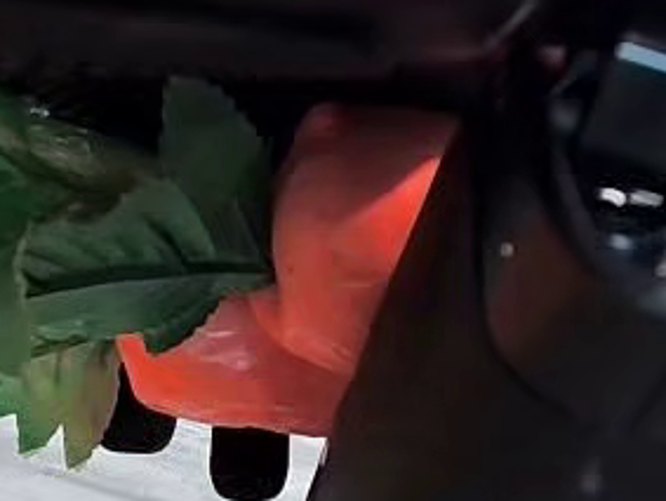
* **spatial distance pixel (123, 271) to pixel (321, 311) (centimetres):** 2.6
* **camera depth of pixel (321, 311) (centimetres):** 8.8
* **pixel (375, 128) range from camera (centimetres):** 8.7
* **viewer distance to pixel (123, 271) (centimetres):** 9.2
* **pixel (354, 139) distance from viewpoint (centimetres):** 8.7
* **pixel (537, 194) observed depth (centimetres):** 5.9
